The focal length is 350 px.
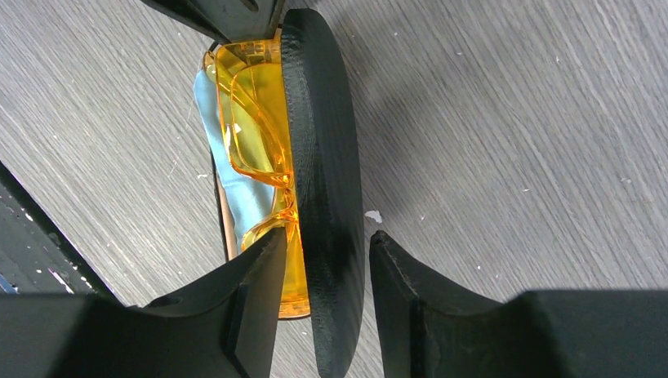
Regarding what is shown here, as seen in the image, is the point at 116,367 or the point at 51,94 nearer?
the point at 116,367

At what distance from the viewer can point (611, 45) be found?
0.539ft

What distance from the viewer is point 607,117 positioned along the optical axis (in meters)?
0.17

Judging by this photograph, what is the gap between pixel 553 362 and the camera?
0.03 metres

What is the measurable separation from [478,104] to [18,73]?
26.7cm

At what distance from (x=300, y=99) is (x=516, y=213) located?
14.3cm

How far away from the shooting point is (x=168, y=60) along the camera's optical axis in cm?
19.6

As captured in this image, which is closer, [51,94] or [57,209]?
[51,94]

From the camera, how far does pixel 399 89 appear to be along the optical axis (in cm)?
18.3

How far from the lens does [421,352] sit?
68 millimetres

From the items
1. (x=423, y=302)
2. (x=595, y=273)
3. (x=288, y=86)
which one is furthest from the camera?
(x=595, y=273)

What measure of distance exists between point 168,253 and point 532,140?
22.8 cm

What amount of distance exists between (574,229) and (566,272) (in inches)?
1.04

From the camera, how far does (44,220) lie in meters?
0.24

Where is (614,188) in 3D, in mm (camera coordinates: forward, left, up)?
(182, -146, 0)

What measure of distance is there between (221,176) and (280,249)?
0.165 feet

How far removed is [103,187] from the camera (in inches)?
8.86

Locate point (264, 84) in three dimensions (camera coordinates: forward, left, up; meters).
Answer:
(0.151, 0.030, 0.045)

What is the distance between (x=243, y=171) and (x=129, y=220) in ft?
0.41

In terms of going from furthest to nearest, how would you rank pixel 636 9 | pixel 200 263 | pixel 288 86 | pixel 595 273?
pixel 200 263, pixel 595 273, pixel 636 9, pixel 288 86

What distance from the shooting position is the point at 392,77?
0.18 metres

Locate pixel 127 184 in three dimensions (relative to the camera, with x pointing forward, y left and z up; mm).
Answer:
(222, 131, 3)

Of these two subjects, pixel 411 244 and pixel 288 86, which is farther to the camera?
pixel 411 244
